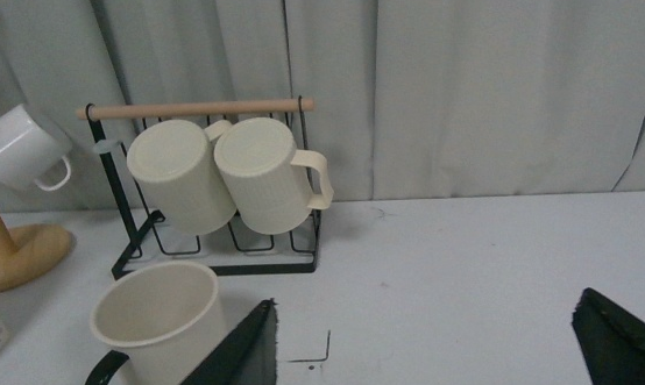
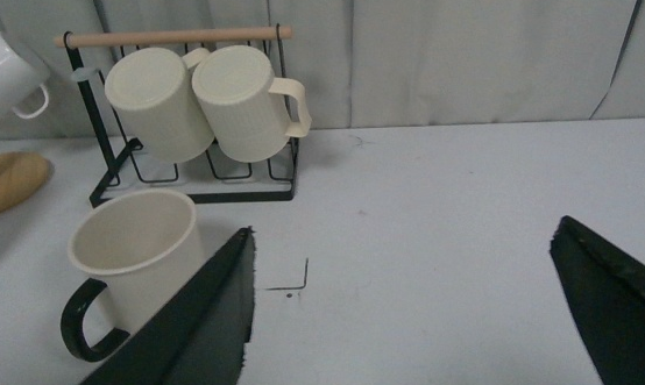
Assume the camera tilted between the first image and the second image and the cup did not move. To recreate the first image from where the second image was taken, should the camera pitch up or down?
up
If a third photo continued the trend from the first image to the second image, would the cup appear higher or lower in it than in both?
higher
